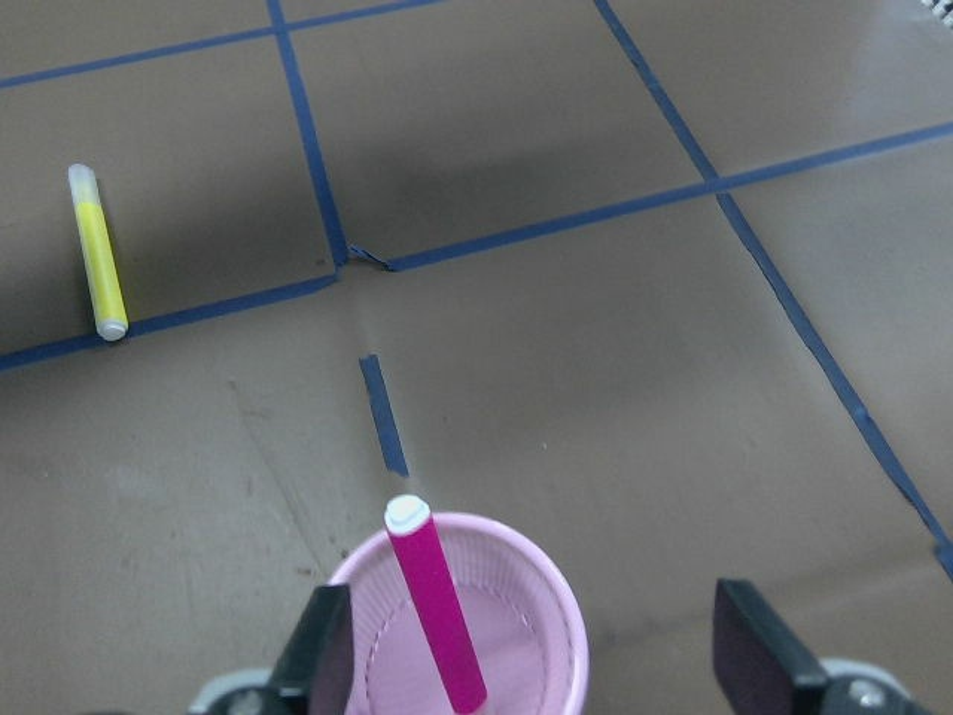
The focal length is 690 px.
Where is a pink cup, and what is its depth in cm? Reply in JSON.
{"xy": [517, 602], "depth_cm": 27.2}
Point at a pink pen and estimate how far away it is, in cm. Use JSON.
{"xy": [411, 529], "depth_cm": 21.5}
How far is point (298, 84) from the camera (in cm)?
48.7
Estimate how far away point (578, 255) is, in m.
0.413
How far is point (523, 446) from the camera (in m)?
0.354
